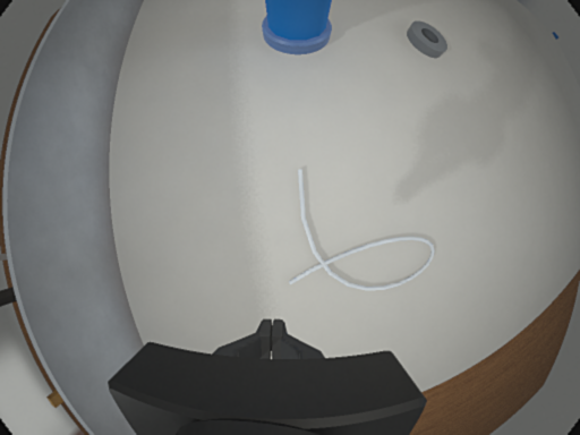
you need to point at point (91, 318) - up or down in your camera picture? The gripper should go down.
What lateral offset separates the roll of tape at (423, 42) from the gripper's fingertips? I'd say 20.3 centimeters right.
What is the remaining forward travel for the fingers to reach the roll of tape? Approx. 7.5 centimeters.
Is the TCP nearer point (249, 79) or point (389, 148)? Point (389, 148) is the closer one.
